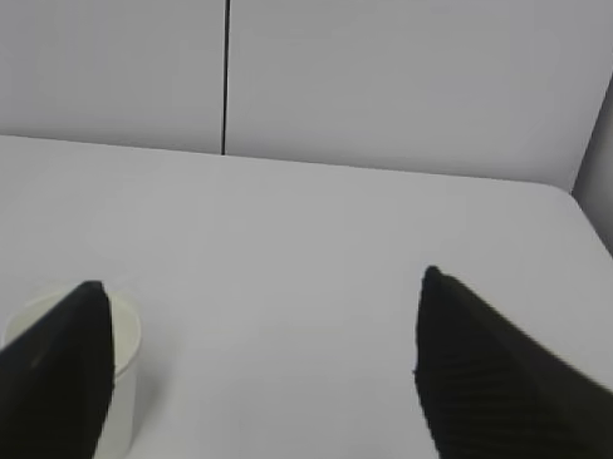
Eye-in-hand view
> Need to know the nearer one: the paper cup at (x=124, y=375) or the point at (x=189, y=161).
The paper cup at (x=124, y=375)
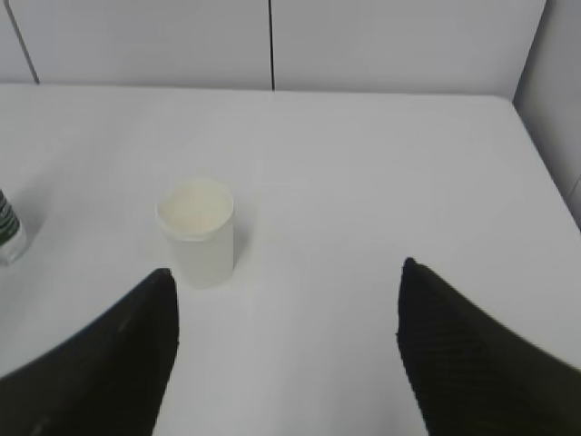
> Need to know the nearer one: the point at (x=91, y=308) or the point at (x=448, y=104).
The point at (x=91, y=308)
